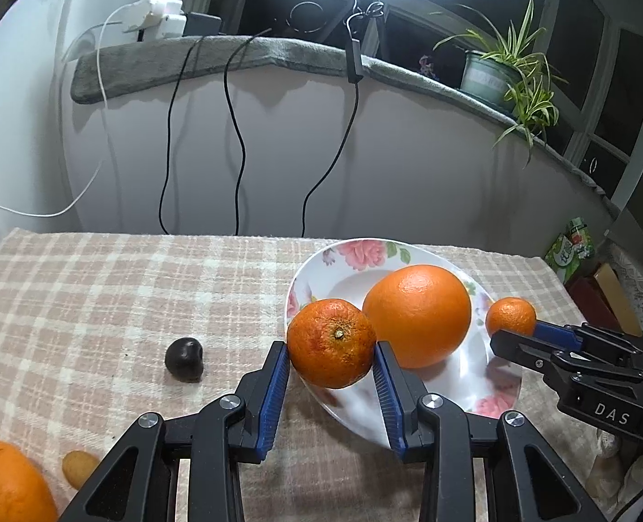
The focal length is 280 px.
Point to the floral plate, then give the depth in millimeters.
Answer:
(337, 260), 212 millimeters

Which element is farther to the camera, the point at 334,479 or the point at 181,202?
the point at 181,202

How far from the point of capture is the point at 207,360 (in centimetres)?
15.7

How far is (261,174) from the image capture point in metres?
0.407

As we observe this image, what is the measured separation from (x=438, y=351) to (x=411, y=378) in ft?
0.227

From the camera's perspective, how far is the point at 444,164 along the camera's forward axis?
1.436 ft

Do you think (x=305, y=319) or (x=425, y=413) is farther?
(x=305, y=319)

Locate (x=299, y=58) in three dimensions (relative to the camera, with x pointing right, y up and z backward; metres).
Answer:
(-0.031, 0.264, -0.292)

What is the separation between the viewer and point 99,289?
170 mm

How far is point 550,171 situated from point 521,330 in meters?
0.581

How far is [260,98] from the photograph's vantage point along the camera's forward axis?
1.077ft

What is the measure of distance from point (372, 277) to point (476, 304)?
3.69 inches

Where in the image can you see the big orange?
(417,315)

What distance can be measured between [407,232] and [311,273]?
1.257ft

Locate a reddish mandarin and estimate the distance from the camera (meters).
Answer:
(331, 342), 0.101 meters

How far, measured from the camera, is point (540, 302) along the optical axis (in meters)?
0.283

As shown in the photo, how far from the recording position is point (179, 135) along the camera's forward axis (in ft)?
1.102

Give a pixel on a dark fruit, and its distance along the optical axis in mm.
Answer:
(185, 360), 136 mm

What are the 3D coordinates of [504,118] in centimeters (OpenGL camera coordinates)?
(32.5, 26.4, -37.7)

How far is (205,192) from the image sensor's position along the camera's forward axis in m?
0.405

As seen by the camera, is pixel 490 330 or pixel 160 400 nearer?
pixel 160 400
